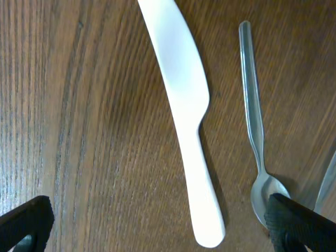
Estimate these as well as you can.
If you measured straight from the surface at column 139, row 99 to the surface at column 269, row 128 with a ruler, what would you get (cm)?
Estimated: 8.6 cm.
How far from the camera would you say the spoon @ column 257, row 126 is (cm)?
Somewhere near 14.4 cm.
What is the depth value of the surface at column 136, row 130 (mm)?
Its depth is about 129 mm.
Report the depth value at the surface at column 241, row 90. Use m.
Its depth is about 0.134 m.
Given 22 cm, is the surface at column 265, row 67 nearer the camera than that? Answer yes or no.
Yes
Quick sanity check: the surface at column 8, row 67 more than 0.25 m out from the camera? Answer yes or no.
No
